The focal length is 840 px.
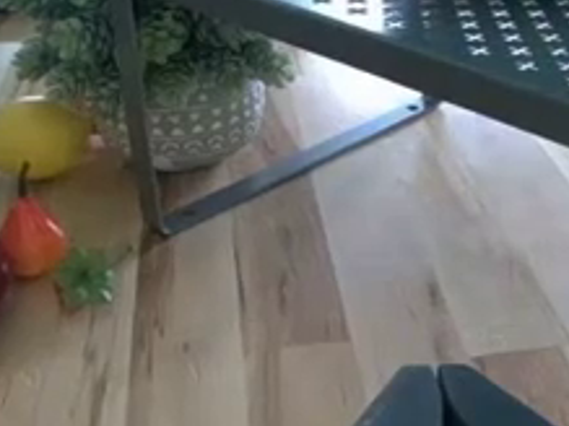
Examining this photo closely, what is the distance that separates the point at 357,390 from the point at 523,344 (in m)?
0.07

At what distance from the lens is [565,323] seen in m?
0.34

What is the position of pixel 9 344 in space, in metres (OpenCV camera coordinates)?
(-0.110, 0.053, 0.349)

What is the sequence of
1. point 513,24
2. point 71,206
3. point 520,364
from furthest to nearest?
point 71,206
point 520,364
point 513,24

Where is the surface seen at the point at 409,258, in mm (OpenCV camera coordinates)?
(59, 21, 386)

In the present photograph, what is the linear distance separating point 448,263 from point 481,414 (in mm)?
299

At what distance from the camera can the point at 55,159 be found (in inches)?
17.78

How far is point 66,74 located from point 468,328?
0.22 metres

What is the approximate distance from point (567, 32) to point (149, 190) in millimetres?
222

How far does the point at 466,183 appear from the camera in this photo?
44.1 centimetres

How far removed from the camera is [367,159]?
466 millimetres

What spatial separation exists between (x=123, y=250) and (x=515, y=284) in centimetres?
18.2

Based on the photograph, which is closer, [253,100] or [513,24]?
[513,24]

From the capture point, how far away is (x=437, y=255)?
0.38 m

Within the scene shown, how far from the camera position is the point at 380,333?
1.114ft

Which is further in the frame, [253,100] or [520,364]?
[253,100]

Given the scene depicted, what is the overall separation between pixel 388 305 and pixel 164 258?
4.29 inches

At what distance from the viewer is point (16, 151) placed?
44.5 cm

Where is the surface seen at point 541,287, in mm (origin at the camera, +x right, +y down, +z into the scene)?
(114, 33, 360)

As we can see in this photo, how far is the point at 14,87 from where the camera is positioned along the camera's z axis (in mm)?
577

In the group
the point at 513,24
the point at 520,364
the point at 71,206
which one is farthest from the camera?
the point at 71,206

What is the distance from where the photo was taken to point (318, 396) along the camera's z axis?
0.31 metres
